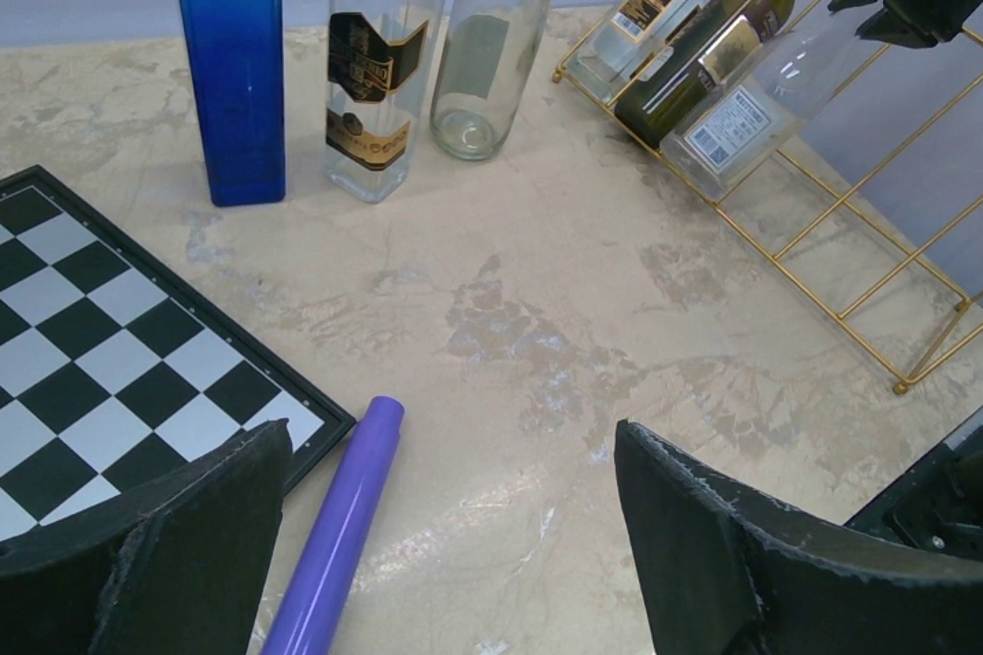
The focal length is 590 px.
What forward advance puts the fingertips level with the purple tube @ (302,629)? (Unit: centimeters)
0.8 centimeters from the fingertips.

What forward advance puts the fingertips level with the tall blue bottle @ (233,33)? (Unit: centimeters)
31.1 centimeters from the fingertips.

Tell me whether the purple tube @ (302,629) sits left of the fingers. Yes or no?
yes

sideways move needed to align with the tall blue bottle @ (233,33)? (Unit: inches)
Looks like 5.9 inches left.

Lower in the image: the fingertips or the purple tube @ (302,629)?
The purple tube @ (302,629) is lower in the image.

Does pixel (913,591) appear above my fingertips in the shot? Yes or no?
No.

